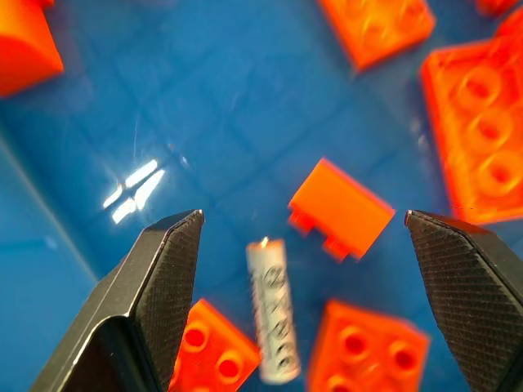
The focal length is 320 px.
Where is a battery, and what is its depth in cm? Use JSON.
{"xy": [280, 367], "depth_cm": 10.6}
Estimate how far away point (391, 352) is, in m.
0.104
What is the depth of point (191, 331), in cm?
10.7
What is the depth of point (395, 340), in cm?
10.4
